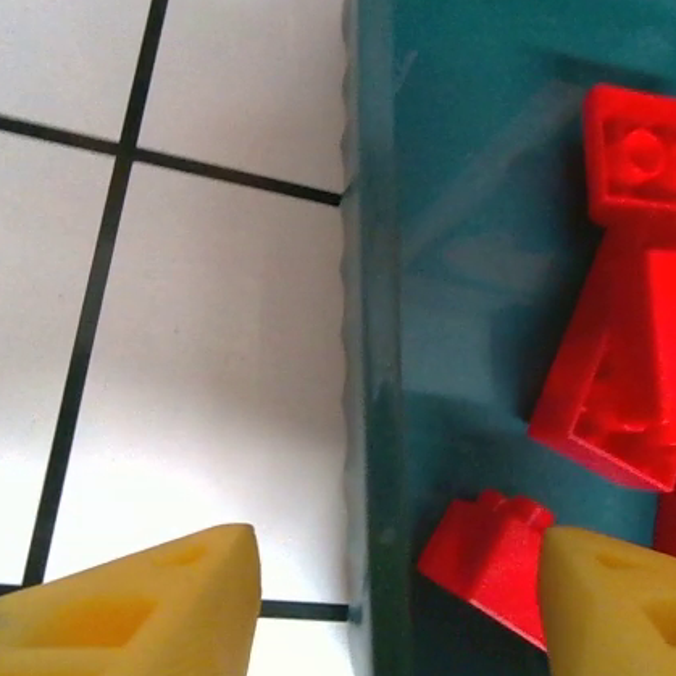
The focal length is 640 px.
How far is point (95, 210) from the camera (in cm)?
14.7
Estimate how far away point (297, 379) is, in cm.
15.5
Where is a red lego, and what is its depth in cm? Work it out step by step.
Position in the image: (479, 555)
Edges: (478, 607), (540, 507)
Span in pixels = √((540 - 478)² + (607 - 507)²) = 118 px
True span ≈ 2.4 cm
Distance from the camera = focal length · true span / span in pixels = 640 · 2.4 / 118 = 13.0 cm
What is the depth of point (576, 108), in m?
0.188
